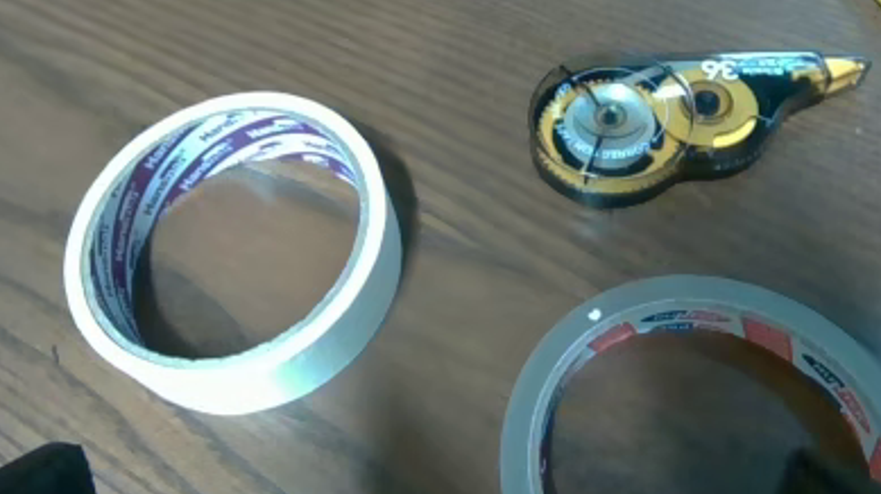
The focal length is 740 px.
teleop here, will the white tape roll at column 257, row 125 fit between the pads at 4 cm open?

No.

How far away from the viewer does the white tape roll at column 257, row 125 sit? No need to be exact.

23 cm.

